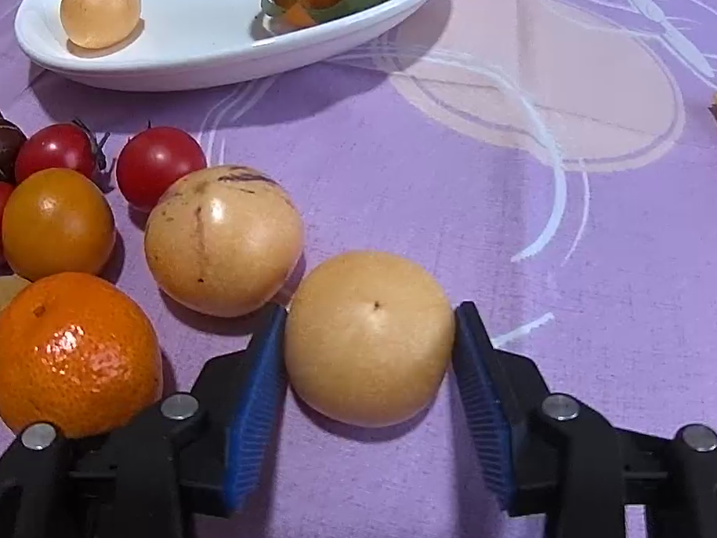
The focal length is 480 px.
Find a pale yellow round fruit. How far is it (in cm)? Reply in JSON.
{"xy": [368, 337], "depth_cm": 10.4}
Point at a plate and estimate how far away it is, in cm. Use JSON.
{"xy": [203, 33], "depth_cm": 22.5}
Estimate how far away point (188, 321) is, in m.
0.14
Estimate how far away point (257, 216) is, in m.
0.12
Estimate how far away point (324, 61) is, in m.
0.22
